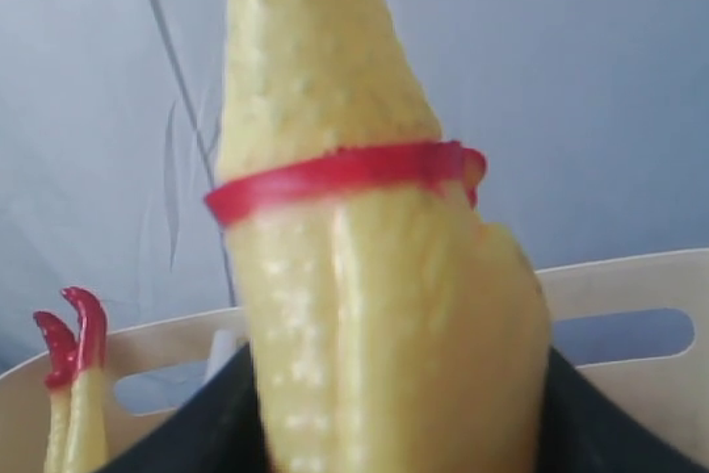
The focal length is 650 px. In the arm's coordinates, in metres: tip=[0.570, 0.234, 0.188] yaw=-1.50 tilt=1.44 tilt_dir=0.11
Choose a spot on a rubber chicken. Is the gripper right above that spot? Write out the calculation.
Rubber chicken: pixel (76, 446)
Where the gripper would land: (391, 376)
Offset right in the image ≈ -0.165 m
Offset up in the image ≈ 0.110 m (as if seen from straight overhead; perspective puts the point's pixel below the landing spot)
Image right, in the arm's axes = (cos(yaw), sin(yaw)) = (cos(-1.50), sin(-1.50)) = (0.071, -0.997)
Image up, in the arm's axes = (-sin(yaw), cos(yaw)) = (0.997, 0.071)
Move = offset right * image right + offset up * image up = -0.165 * (0.071, -0.997) + 0.110 * (0.997, 0.071) = (0.098, 0.172) m
Target = tip + move = (0.570, 0.234) + (0.098, 0.172) = (0.668, 0.406) m
Length of the move = sqrt(0.098^2 + 0.172^2) = 0.198 m
Lined up (within 0.02 m)? 0.198 >= 0.02, so no
